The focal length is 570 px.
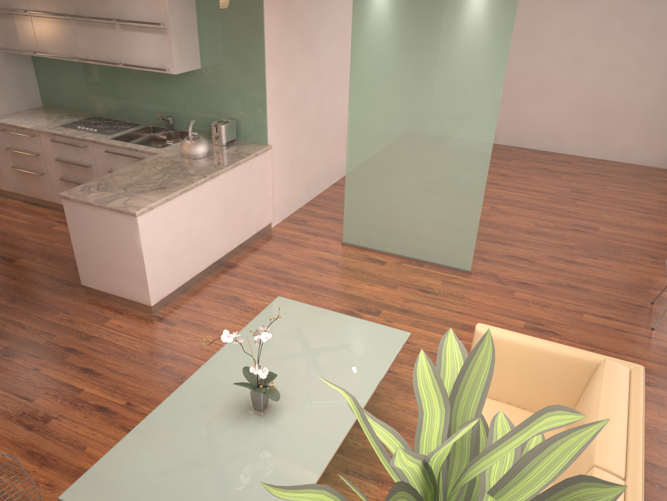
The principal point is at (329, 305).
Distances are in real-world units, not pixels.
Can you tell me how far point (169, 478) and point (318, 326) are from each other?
1.37 metres

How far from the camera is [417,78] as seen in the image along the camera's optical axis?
15.6 ft

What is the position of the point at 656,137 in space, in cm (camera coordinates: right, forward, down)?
(460, 809, -237)

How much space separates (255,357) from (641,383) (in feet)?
6.54

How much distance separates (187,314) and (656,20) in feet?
23.5

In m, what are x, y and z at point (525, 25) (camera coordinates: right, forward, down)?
(2.78, 8.13, -3.97)

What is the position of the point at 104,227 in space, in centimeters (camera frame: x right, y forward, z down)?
(-171, 438, -60)

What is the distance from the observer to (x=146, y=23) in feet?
16.6

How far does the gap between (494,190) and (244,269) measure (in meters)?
3.64

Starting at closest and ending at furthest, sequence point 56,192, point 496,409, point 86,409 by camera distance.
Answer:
point 496,409, point 86,409, point 56,192

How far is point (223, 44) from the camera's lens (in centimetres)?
533

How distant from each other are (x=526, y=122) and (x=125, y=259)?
6.72m

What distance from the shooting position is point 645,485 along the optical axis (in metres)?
3.28

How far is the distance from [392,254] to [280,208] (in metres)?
1.39

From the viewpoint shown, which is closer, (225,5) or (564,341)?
(564,341)

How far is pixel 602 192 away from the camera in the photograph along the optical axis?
7.34 m

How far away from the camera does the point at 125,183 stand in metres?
4.62

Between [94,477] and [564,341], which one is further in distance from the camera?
[564,341]

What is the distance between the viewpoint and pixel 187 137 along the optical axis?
517 cm

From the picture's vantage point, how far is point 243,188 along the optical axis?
212 inches

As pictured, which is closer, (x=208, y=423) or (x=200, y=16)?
(x=208, y=423)

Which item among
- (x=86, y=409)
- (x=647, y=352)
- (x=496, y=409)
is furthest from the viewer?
(x=647, y=352)

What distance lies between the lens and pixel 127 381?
393 cm
